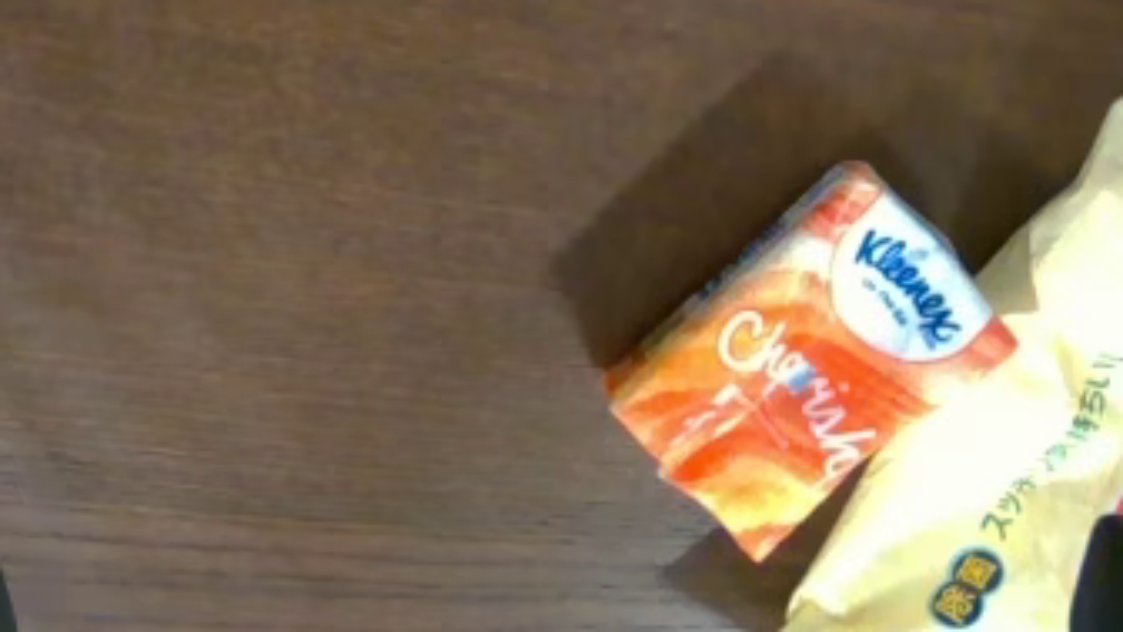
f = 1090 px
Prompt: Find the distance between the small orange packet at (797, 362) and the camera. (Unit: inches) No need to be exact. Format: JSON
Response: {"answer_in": 9}

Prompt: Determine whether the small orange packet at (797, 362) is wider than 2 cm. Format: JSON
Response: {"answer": true}

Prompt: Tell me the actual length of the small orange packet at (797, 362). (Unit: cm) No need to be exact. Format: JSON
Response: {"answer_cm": 8}

